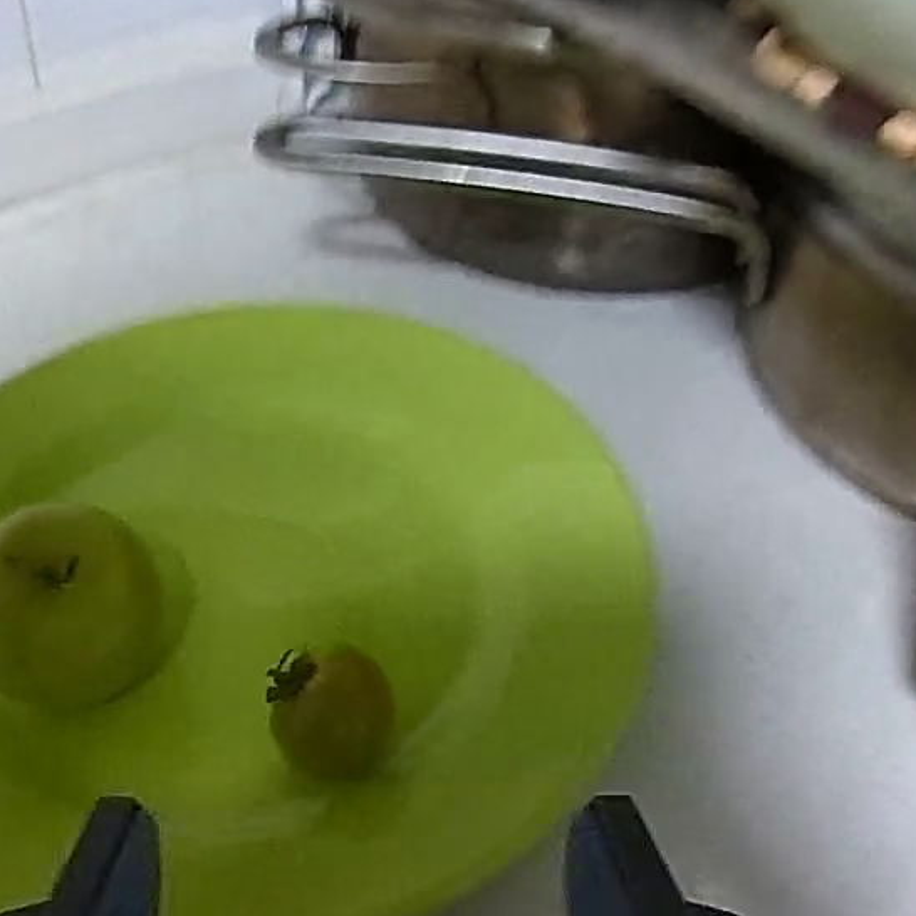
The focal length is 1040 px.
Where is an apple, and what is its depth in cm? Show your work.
Pixel: (59, 606)
Opposite edges: (5, 515), (120, 696)
Apparent size = sqrt((120 - 5)^2 + (696 - 515)^2) = 214 px
True size ≈ 5.0 cm
Distance from the camera = focal length * true size / apparent size = 1040 * 5.0 / 214 = 24.3 cm
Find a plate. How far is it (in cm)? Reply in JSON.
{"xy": [517, 463], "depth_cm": 29.3}
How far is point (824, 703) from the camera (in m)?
0.247
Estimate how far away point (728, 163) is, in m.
0.321
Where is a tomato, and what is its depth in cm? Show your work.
Pixel: (336, 715)
Opposite edges: (323, 651), (342, 785)
Apparent size = sqrt((342 - 323)^2 + (785 - 651)^2) = 135 px
True size ≈ 3.1 cm
Distance from the camera = focal length * true size / apparent size = 1040 * 3.1 / 135 = 23.9 cm
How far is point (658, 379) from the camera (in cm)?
33.9
